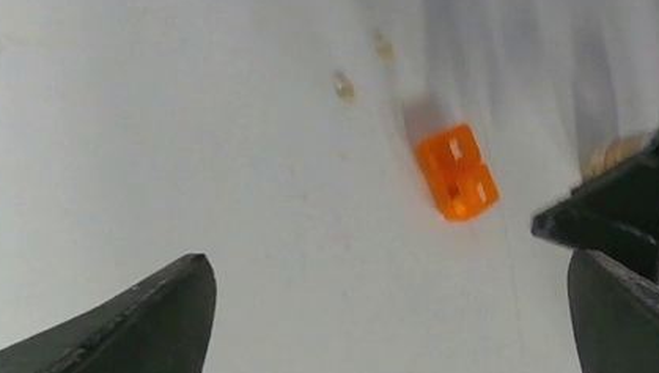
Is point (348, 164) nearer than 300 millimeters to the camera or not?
no
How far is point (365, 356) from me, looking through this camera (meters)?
That's 0.408 meters.
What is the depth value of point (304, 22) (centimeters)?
About 42.3 centimeters.
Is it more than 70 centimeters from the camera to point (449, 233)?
no
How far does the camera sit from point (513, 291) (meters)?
The camera is 0.468 meters from point (513, 291).
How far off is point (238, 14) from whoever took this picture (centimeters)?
The camera is 40.4 centimeters from point (238, 14).
